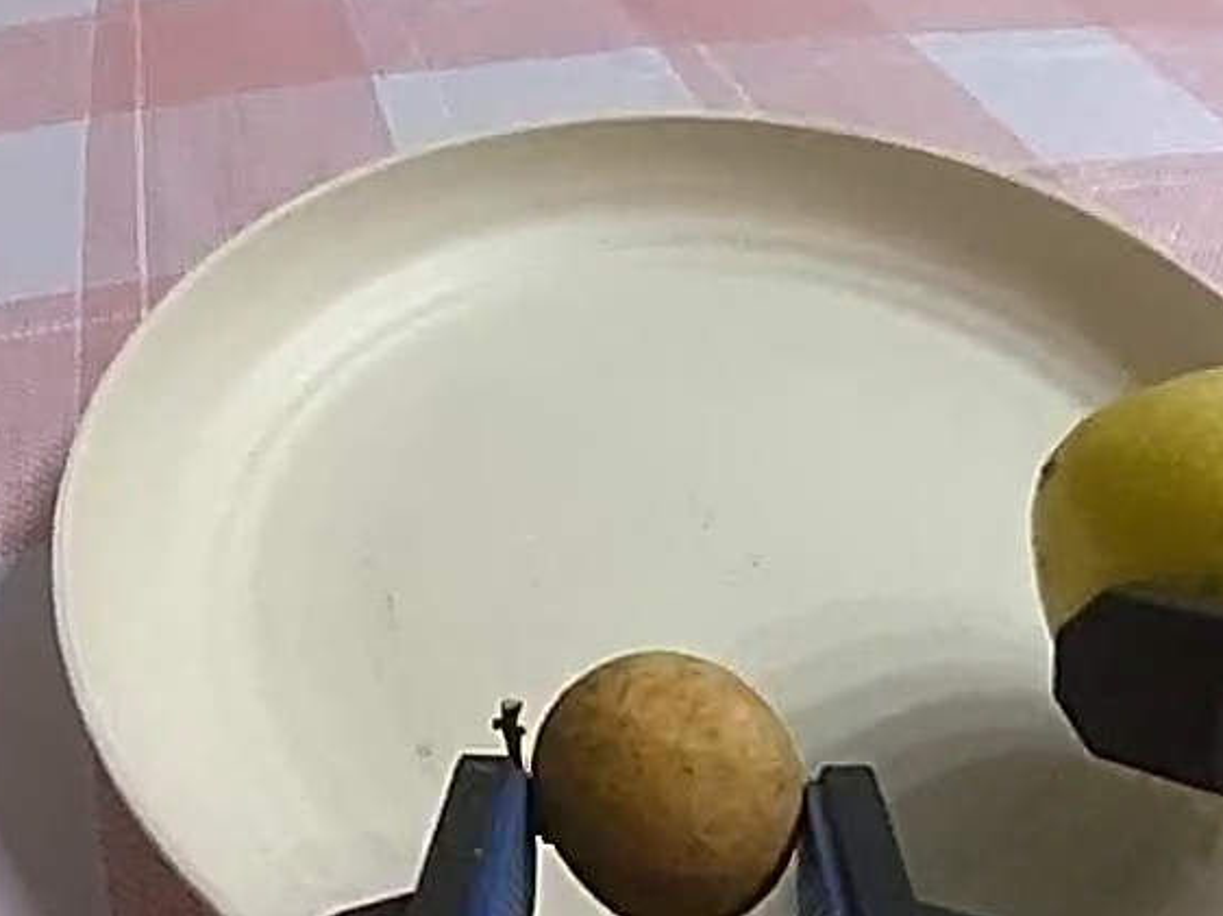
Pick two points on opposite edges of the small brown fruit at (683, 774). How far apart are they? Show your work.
Actual size ~ 2.4 cm
Endpoints: (580, 878), (760, 698)
Size in pixels = sqrt((760 - 580)**2 + (878 - 698)**2) = 255 px
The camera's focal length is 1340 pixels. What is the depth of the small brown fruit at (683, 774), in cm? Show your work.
Distance from the camera = focal length * actual size / size in pixels = 1340 * 2.4 / 255 = 12.6 cm
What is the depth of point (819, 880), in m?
0.10
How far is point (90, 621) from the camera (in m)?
0.18
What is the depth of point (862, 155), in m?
0.30
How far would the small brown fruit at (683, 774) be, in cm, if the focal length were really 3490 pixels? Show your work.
Distance from the camera = focal length * actual size / size in pixels = 3490 * 2.4 / 255 = 32.8 cm
